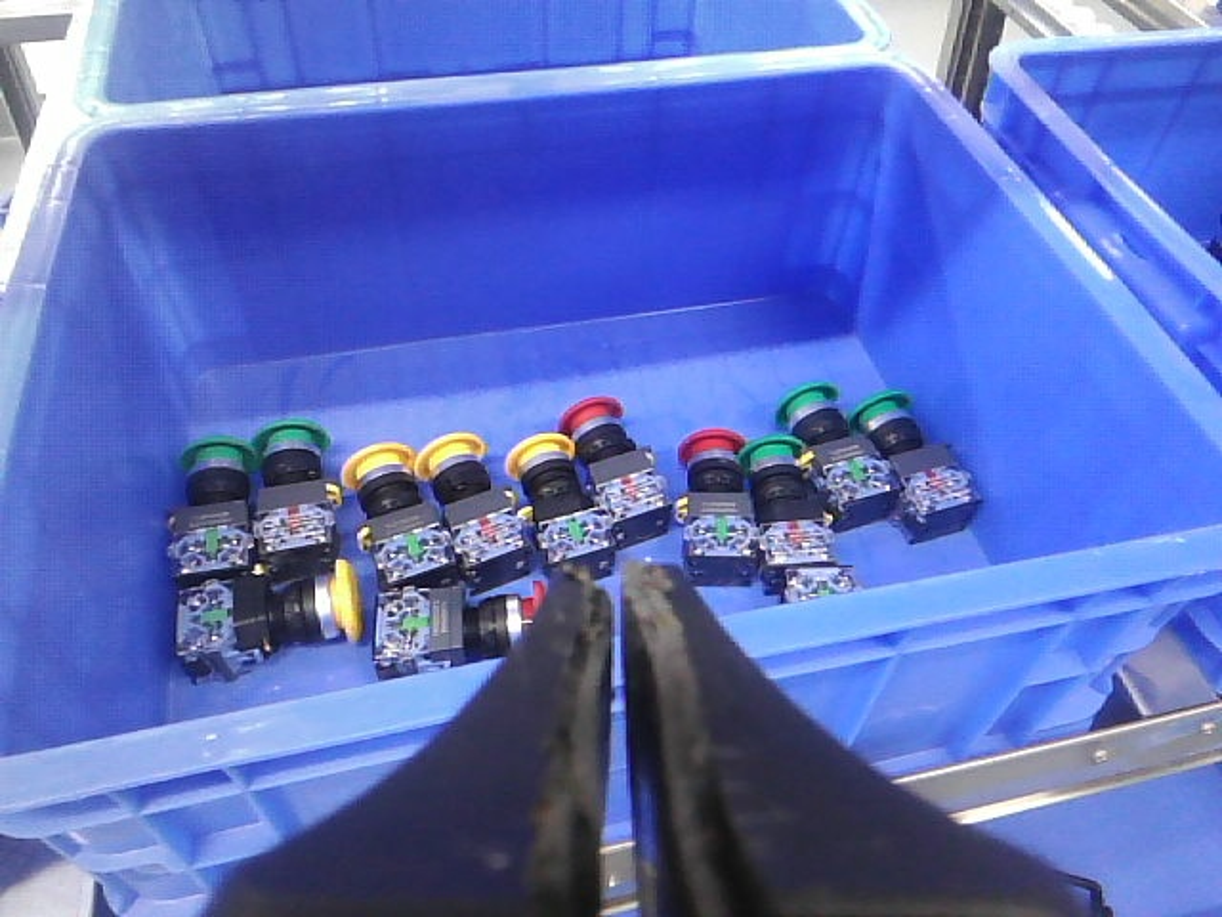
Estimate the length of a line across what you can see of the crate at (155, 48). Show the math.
Actual size ≈ 37.4 cm
Edges: (88, 56), (818, 56)
Size in the image = 818 - 88 = 730 px
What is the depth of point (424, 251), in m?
0.516
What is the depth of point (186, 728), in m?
0.248
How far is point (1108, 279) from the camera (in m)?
0.389
